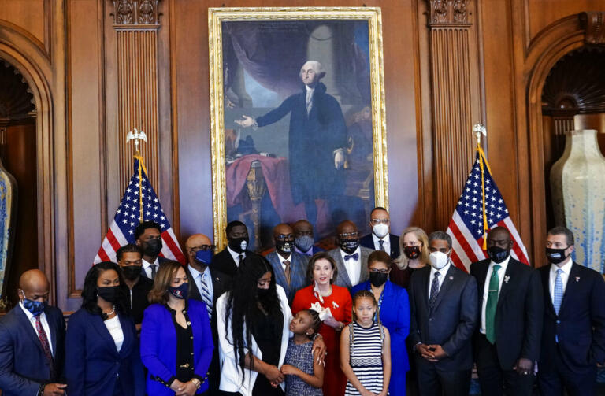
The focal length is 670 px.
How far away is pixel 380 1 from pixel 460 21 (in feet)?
3.17

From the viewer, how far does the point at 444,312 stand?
5.57 meters

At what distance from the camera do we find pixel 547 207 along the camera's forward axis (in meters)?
8.32

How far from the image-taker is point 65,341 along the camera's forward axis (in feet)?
15.8

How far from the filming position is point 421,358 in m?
5.64

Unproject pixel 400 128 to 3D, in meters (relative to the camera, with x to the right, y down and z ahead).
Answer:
(1.15, -0.81, 7.84)

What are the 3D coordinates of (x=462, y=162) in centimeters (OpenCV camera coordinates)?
(187, -41, 782)

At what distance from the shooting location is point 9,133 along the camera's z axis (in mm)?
8242

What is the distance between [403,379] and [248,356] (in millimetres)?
1395

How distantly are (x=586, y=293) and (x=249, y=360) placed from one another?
2796 mm

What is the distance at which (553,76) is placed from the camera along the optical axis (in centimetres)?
846

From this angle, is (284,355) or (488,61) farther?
(488,61)

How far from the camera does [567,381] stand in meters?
5.54

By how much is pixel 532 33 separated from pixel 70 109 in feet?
17.9

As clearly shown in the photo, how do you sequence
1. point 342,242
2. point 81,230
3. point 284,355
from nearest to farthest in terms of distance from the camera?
point 284,355 → point 342,242 → point 81,230

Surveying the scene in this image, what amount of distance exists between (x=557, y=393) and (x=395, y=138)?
11.1 feet

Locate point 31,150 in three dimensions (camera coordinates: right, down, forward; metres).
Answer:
(-3.30, -0.58, 8.15)

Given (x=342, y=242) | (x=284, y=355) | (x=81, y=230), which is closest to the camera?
(x=284, y=355)

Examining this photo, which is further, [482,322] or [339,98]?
[339,98]

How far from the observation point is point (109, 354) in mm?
4844

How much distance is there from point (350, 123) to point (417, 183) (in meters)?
1.05

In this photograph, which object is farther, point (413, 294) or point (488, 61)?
point (488, 61)

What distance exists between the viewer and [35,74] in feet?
24.8
